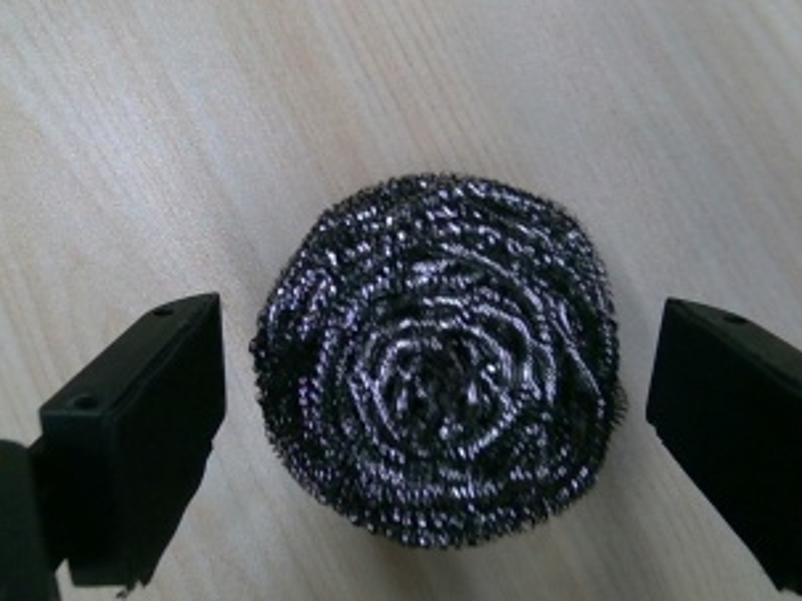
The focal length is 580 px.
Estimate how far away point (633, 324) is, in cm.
11.8
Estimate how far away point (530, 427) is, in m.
0.082
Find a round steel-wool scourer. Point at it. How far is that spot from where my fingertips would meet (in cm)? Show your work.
Where the fingertips would meet: at (425, 316), depth ≈ 11.2 cm
Round steel-wool scourer: at (438, 342), depth ≈ 8.2 cm
Forward = object depth − fingertip depth = 8.2 − 11.2 = -3.0 cm
Right of the fingertips ≈ -0.1 cm
Down from the fingertips ≈ 0.2 cm
Total distance = √(forward² + right² + down²) = √((-3.0)² + (-0.1)² + 0.2²) = 3.0 cm
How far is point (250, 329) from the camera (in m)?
0.123
